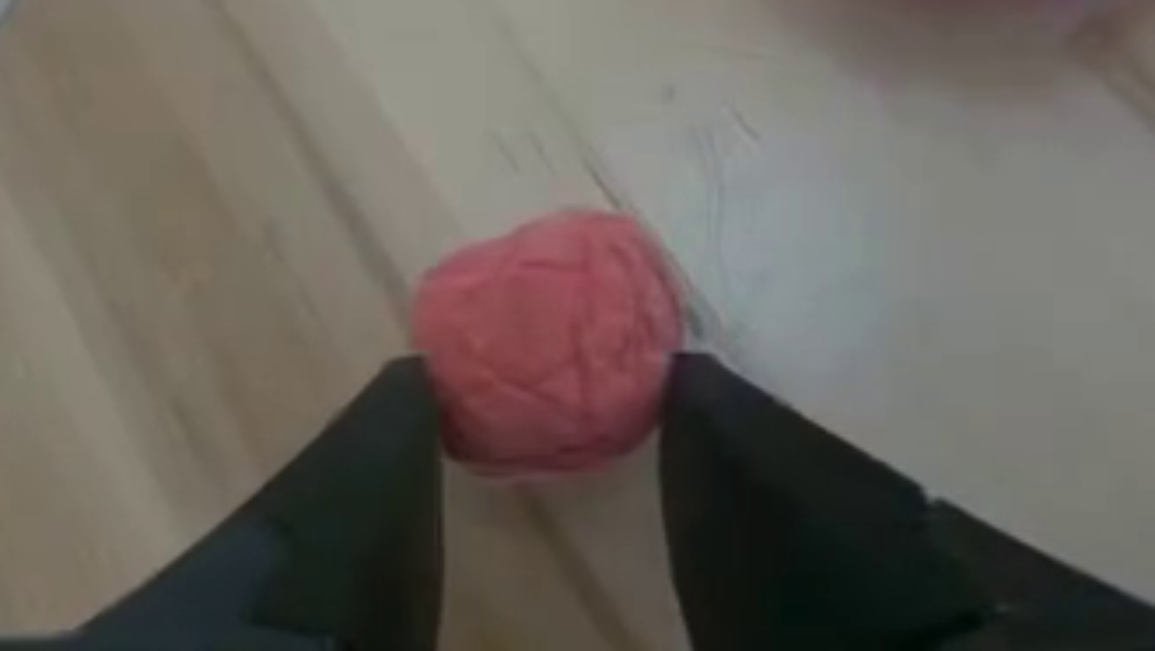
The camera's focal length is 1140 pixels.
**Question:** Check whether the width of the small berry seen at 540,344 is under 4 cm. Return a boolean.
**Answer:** true

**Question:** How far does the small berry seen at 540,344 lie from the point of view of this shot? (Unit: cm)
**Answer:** 9.7

